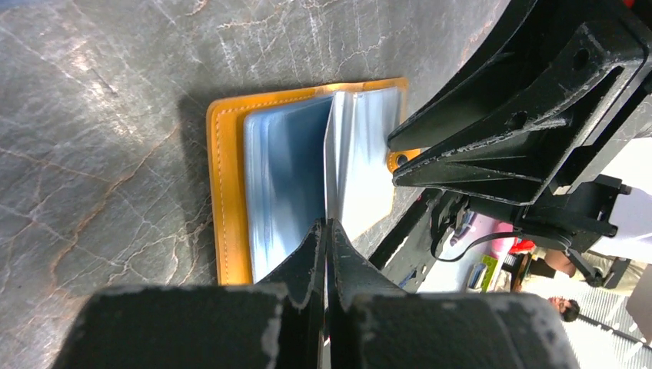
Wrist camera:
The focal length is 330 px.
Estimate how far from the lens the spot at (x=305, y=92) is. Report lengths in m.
0.155 m

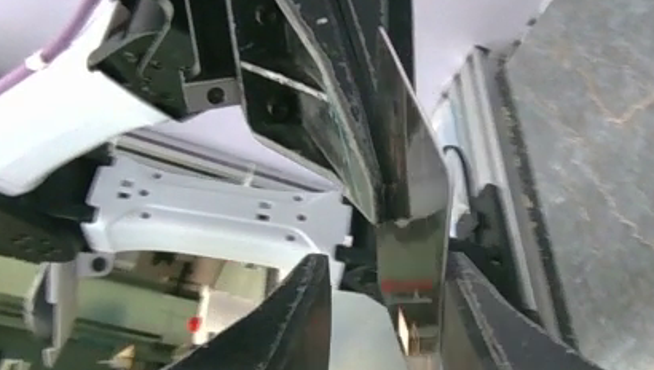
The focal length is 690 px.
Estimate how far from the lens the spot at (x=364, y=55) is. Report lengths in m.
0.177 m

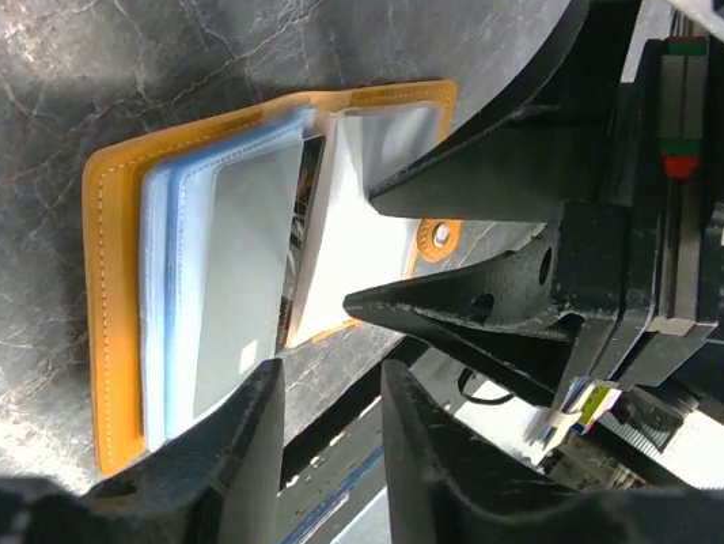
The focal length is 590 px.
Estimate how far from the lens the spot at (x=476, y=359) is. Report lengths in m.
0.198 m

